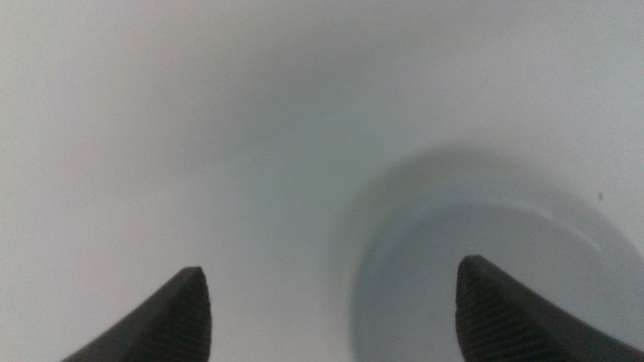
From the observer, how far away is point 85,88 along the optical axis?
33.9 cm

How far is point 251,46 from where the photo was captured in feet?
1.183

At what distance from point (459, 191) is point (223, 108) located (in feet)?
0.588

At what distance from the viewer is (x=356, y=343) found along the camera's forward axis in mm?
263

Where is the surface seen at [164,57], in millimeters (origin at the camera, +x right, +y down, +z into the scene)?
(-126, -97, 353)

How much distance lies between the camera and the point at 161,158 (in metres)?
0.316

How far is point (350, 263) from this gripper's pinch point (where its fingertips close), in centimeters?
17.2

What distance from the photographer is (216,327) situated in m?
0.273

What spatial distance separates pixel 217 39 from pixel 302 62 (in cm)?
7.1

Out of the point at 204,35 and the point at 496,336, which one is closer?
the point at 496,336

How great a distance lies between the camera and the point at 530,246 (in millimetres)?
294

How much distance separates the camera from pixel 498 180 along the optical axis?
319 mm

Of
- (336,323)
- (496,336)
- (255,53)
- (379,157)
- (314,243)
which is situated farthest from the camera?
(255,53)

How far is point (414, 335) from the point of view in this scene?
0.268 m

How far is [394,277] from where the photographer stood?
283 millimetres

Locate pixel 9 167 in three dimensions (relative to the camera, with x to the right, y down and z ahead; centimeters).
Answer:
(-21.4, -1.1, 30.8)

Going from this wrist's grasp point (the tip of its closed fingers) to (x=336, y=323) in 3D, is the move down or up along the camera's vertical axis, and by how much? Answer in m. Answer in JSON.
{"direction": "down", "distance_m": 0.056}

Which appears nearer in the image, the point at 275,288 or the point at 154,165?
the point at 275,288

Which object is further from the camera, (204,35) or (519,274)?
(204,35)

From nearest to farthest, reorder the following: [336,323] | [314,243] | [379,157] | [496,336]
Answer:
[496,336]
[336,323]
[314,243]
[379,157]

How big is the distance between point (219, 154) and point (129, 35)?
13.2 centimetres

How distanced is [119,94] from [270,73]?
112 mm

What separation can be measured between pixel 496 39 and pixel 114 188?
0.312m

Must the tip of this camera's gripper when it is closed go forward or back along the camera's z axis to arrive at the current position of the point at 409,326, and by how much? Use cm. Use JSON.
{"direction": "forward", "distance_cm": 15.1}

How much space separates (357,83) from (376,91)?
0.051 ft

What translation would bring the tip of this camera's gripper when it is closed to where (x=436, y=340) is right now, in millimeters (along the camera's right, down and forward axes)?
(60, 64, 149)

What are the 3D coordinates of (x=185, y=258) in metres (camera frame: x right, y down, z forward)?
(-0.089, 0.048, 0.288)
